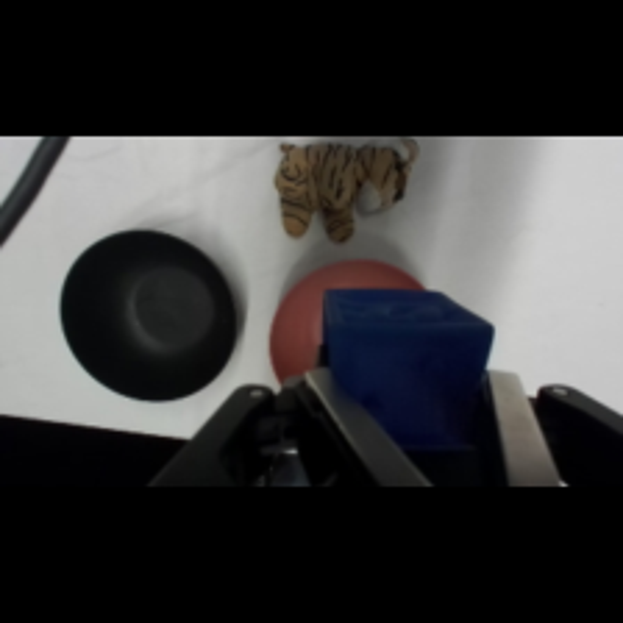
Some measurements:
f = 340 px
The camera depth at the surface at x=301, y=321 is 37.3 cm.
The blue cube located at x=407, y=365 is at a depth of 11.1 cm.
Of the surface at x=15, y=387 and the surface at x=165, y=154, nearest the camera position is the surface at x=165, y=154.
The surface at x=237, y=157 is at a depth of 35.5 cm.
